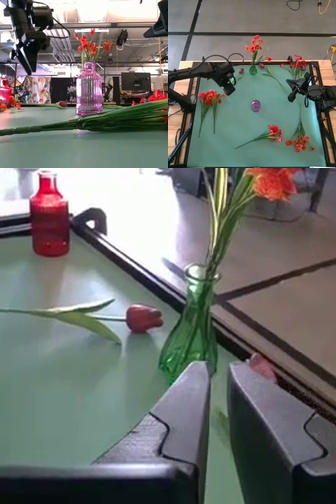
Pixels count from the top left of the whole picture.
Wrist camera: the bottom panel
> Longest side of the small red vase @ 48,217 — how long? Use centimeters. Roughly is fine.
about 13cm
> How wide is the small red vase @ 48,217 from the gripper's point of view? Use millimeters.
about 57mm
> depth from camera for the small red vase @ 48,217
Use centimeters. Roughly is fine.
about 63cm
